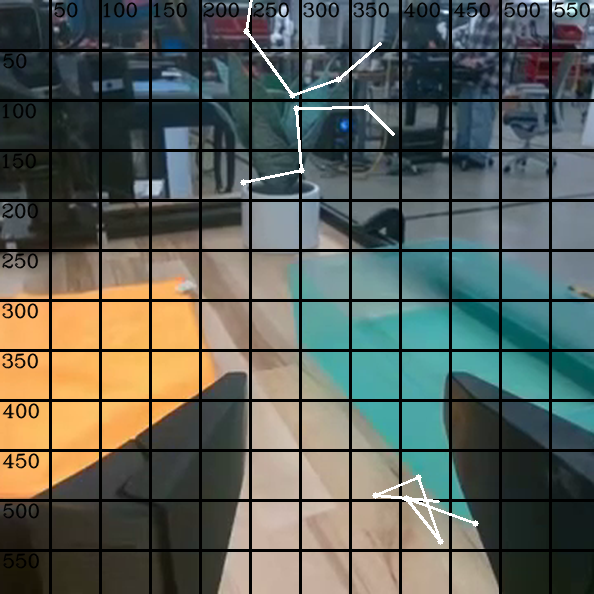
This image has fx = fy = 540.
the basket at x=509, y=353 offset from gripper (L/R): Right 7in
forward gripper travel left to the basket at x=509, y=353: 12in
